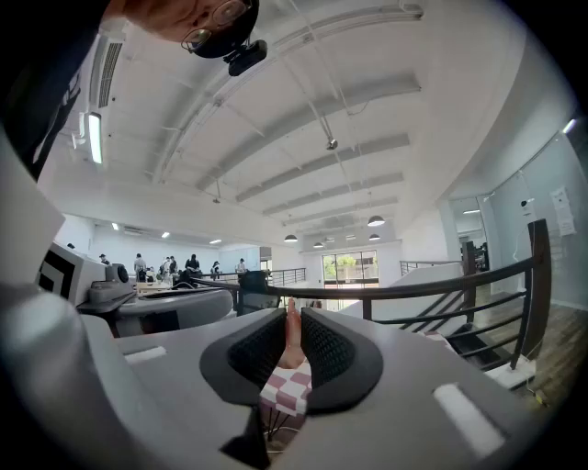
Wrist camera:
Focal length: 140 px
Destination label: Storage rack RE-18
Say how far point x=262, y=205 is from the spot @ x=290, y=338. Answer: 18.1 ft.
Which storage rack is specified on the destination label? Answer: The destination label specifies storage rack RE-18.
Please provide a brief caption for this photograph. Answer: Gripper's view of a bright, white-ceilinged workspace
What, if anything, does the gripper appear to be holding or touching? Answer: A slender pinkish-orange object, seemingly between the jaws
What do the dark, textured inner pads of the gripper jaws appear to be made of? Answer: Black rubber or flexible plastic
